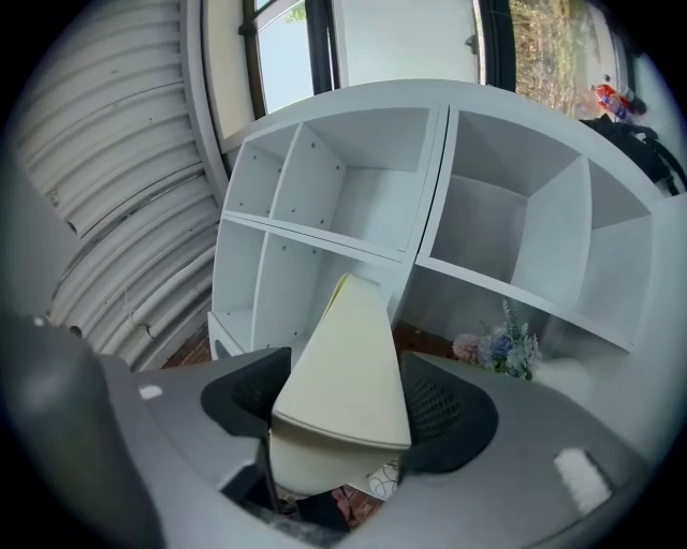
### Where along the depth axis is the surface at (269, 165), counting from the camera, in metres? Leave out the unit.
0.539

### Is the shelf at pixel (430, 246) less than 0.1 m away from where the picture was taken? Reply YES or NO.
NO

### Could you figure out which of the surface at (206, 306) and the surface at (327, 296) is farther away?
surface at (206, 306)

